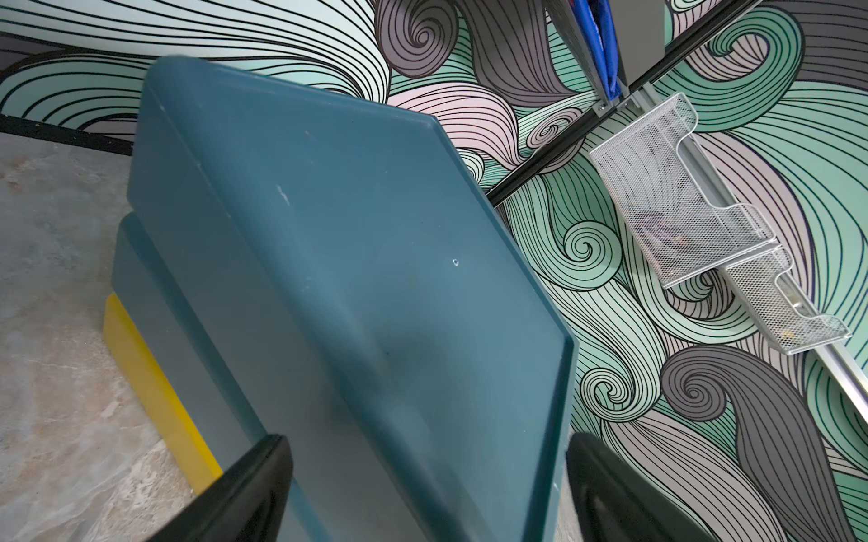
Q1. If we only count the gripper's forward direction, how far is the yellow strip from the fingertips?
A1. 9.8 cm

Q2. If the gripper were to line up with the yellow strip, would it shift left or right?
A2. left

